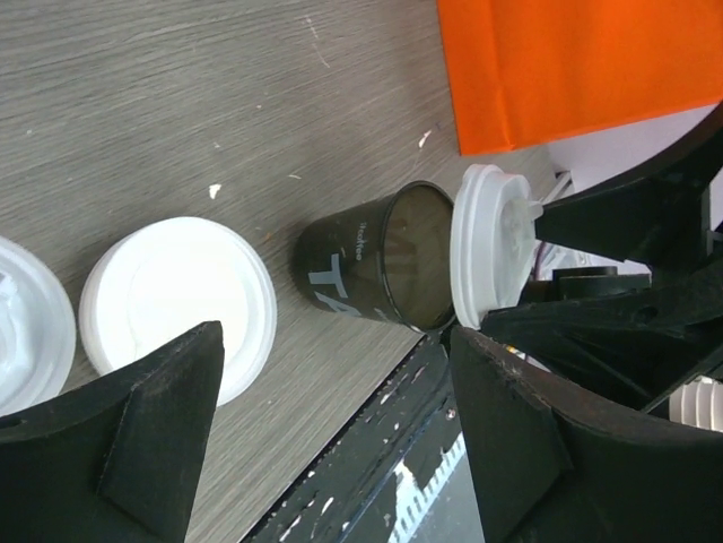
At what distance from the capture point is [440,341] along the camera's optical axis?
0.456 m

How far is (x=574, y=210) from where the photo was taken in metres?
0.276

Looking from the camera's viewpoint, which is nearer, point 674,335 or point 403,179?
point 674,335

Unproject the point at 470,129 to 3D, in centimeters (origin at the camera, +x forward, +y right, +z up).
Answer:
(48.8, 10.8, 14.0)

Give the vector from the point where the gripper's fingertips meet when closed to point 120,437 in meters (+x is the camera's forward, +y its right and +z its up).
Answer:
(-0.070, -0.032, -0.009)

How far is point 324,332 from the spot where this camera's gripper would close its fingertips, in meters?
0.203

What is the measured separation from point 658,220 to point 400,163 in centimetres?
21.5

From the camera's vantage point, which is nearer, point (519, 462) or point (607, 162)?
point (519, 462)

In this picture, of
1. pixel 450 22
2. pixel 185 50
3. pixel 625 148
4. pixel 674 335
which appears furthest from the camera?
pixel 625 148

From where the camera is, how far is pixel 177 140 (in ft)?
0.891

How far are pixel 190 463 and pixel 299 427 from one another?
0.218 m

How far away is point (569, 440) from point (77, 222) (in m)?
0.235

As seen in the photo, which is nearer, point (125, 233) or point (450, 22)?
point (125, 233)

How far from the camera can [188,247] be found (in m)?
0.233

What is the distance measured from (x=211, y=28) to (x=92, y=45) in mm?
76

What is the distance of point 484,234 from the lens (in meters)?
0.233

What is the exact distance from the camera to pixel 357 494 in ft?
1.196

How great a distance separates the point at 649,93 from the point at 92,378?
0.429 metres

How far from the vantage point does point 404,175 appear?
0.428 m

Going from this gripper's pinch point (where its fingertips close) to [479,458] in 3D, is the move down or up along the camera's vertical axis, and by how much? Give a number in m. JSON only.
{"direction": "down", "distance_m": 0.026}

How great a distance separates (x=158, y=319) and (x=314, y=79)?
217 mm

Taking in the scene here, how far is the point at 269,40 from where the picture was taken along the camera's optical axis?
12.75 inches

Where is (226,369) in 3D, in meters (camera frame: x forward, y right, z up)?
(0.235, -0.066, -0.048)

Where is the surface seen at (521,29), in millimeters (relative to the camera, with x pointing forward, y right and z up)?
(433, 140, 212)

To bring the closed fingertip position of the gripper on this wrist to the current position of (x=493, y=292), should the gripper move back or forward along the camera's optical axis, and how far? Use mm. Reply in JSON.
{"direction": "forward", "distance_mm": 90}

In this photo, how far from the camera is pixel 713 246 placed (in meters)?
0.233

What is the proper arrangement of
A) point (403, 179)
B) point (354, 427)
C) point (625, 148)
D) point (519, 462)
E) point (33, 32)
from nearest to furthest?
point (519, 462)
point (33, 32)
point (354, 427)
point (403, 179)
point (625, 148)
